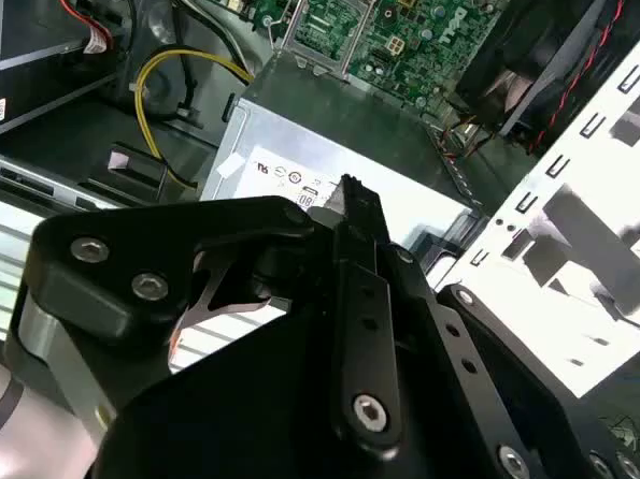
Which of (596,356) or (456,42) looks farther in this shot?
(596,356)

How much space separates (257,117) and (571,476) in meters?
0.180

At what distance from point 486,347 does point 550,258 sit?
0.340m

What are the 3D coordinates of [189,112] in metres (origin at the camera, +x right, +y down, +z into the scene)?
(-0.110, -0.107, 0.356)

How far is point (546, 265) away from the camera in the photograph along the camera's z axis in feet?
1.309

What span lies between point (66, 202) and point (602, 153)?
407mm

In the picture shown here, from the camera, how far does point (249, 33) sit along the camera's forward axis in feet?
1.051

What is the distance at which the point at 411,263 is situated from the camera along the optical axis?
4.88 inches

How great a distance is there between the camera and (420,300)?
0.339 ft

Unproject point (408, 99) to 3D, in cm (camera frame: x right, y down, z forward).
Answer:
(7.0, -11.1, 33.5)

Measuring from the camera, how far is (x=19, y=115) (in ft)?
0.772

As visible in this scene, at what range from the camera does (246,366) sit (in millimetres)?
74

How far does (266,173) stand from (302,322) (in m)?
0.142

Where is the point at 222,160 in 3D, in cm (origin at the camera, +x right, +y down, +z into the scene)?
(-5.0, -4.0, 21.7)

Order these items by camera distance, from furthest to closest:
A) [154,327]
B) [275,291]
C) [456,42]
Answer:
[456,42] > [275,291] > [154,327]

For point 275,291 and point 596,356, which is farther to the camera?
point 596,356

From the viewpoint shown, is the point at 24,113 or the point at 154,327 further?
the point at 24,113

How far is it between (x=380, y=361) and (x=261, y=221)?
0.050 m

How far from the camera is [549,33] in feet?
0.660

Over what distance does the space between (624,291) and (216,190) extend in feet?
0.918

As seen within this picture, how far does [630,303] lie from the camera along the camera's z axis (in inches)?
11.09

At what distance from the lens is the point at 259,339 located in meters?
0.081

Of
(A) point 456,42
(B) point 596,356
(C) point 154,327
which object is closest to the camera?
(C) point 154,327
